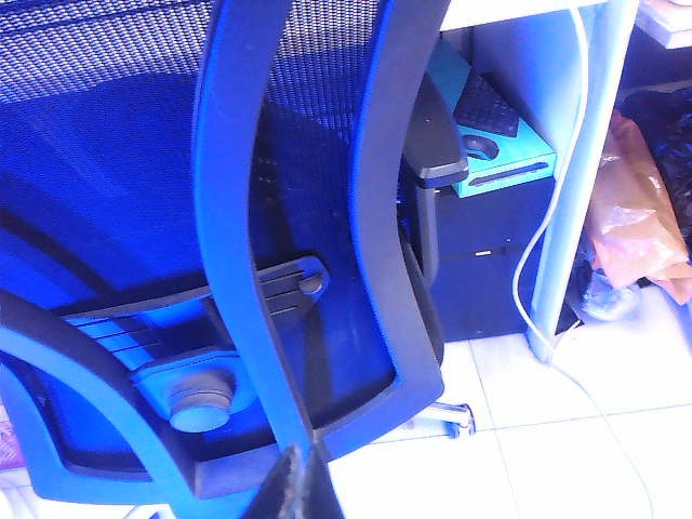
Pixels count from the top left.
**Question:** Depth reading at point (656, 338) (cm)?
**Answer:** about 104.6 centimetres

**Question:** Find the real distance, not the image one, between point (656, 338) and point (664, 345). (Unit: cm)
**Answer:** about 1.9 centimetres

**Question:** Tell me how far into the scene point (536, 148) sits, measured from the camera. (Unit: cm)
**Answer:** about 79.1 centimetres

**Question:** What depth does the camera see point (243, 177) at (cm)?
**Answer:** about 24.1 centimetres

